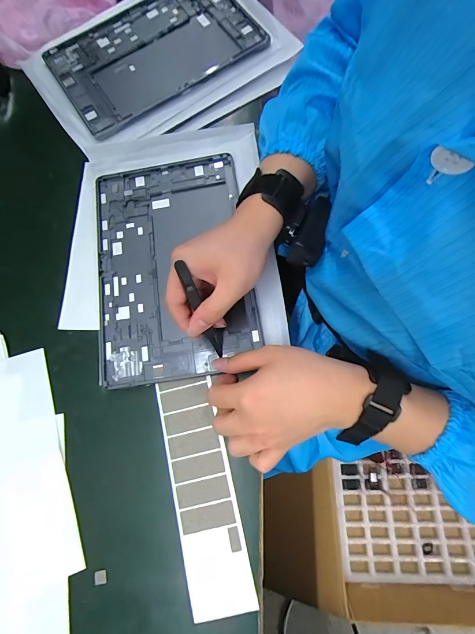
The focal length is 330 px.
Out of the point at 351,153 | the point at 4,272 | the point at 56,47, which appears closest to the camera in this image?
the point at 351,153

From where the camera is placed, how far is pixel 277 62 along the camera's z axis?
42.1 cm

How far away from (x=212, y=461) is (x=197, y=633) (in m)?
0.14

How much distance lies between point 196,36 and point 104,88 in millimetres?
141

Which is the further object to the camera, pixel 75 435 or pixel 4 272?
pixel 4 272

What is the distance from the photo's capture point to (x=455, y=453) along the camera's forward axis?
0.25 meters

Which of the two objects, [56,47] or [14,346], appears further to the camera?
[56,47]

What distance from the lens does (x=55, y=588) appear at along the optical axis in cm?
29.6

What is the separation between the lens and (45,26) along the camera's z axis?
461mm

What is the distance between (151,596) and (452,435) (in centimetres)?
29.2

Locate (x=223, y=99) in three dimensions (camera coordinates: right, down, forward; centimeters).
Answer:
(-1.7, -27.7, 41.7)

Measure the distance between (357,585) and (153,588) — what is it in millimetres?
672

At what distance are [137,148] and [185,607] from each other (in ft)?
1.56

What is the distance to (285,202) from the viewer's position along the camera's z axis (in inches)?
11.94

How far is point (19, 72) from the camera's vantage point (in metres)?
0.46

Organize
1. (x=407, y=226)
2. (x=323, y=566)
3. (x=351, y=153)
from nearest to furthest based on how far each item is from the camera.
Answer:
(x=407, y=226) → (x=351, y=153) → (x=323, y=566)

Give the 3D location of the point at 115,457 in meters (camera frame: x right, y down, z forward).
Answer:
(-0.120, 0.138, 0.322)

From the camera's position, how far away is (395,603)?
2.215 feet

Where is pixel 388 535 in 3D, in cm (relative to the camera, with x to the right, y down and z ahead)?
(35.9, 52.1, 78.3)

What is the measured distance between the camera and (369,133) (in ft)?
0.68

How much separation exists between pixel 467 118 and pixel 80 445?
38.8 cm

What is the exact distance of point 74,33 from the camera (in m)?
0.47

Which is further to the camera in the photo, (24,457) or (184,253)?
(24,457)
